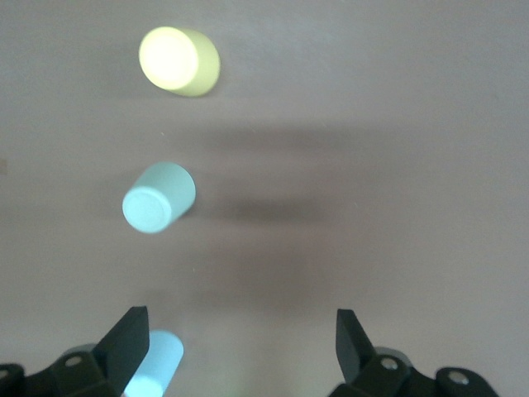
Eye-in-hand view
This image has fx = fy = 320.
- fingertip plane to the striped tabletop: Not in view.
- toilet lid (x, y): Not in frame.
